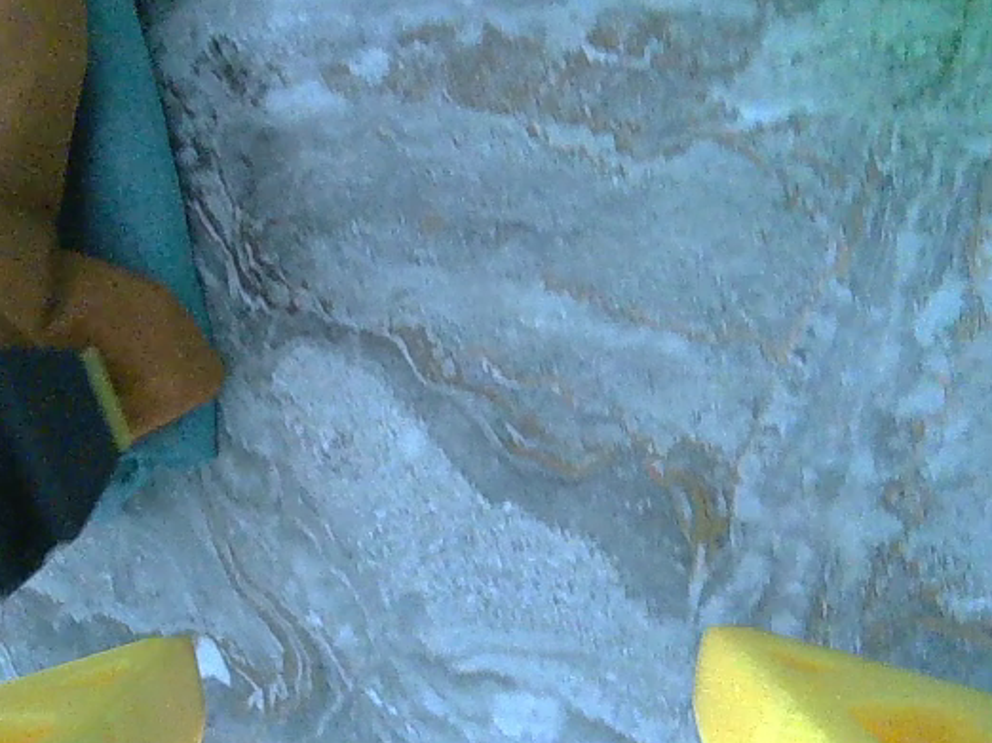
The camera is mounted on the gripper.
Query: Figure out the distance from the fingertips to the teal cloth near (133, 217). [mm] Format: JSON
Result: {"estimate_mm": 247}
